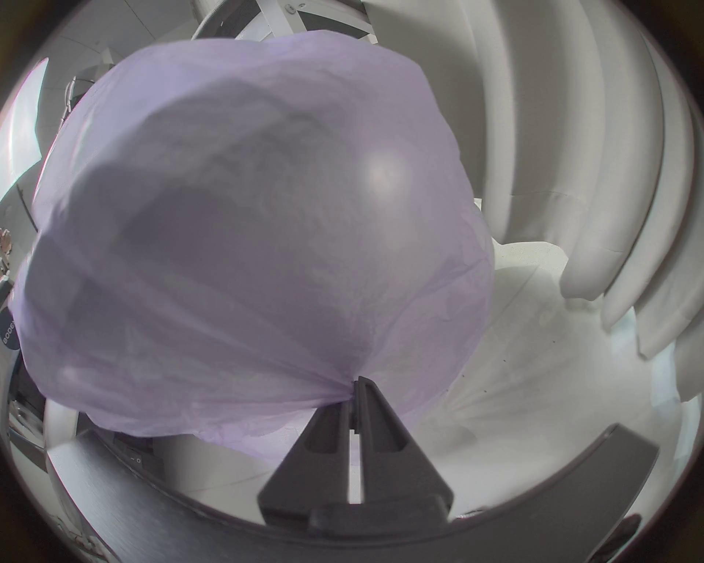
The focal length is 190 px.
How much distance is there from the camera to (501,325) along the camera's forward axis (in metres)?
0.19

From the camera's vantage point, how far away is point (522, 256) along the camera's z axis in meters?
0.23

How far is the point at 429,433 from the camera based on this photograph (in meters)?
0.15

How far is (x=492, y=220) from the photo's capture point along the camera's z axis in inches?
8.97

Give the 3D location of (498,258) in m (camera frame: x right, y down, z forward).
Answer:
(0.229, -0.037, 0.251)

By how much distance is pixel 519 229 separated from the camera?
20.4 centimetres

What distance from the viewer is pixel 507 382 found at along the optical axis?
0.500ft

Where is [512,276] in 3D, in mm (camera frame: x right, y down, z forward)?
(233, -8, 225)

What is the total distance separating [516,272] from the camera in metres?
0.23

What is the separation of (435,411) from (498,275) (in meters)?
0.20

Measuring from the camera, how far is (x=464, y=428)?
0.14 meters

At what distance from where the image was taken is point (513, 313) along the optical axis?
0.19 metres

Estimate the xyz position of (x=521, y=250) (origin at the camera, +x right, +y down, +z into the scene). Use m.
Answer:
(0.272, -0.051, 0.240)
